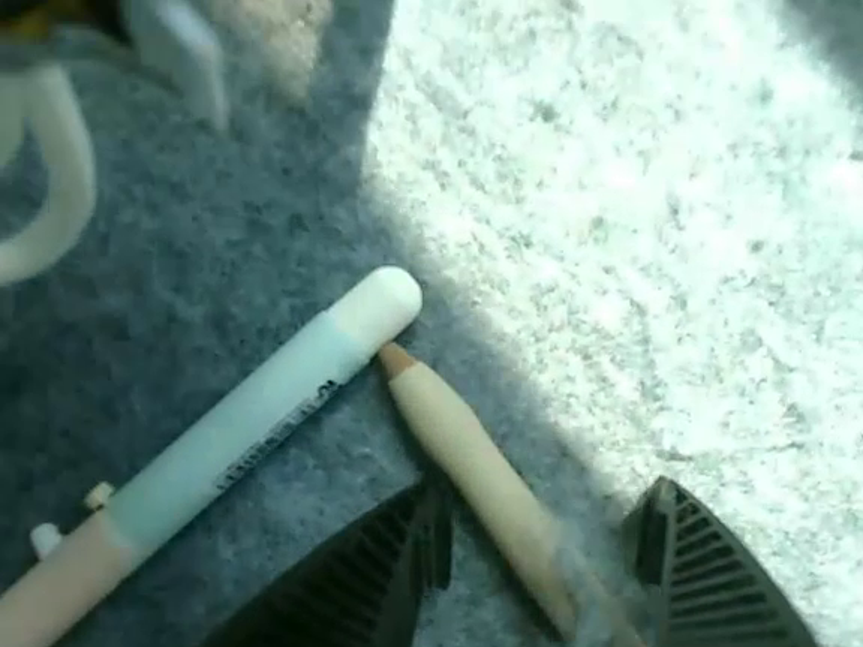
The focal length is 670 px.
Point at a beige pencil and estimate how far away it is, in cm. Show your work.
Pixel: (441, 420)
Opposite edges: (494, 540), (541, 505)
Size in the image = √((541 - 494)² + (540 - 505)²) = 59 px
Physical size ≈ 1.0 cm
Depth = focal length × physical size / size in the image = 670 × 1.0 / 59 = 11.4 cm
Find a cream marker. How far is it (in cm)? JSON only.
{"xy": [78, 569], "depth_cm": 11.3}
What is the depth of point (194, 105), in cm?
12.2
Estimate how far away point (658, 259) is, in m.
0.127
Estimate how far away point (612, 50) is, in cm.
12.6
